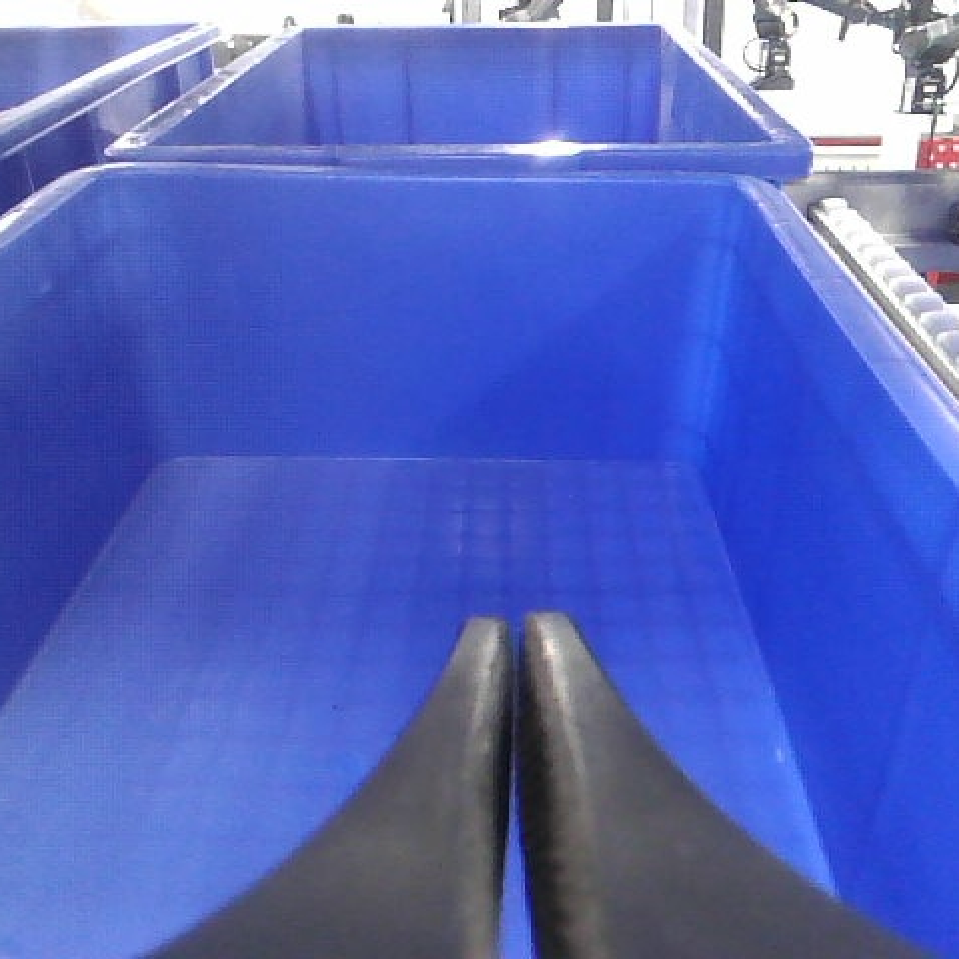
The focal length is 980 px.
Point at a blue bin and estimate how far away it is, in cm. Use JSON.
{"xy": [428, 98], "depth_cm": 91.0}
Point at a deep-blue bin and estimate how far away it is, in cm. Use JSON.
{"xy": [10, 130], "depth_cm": 49.2}
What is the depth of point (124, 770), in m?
0.356
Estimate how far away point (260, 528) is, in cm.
48.5
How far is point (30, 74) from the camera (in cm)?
87.4
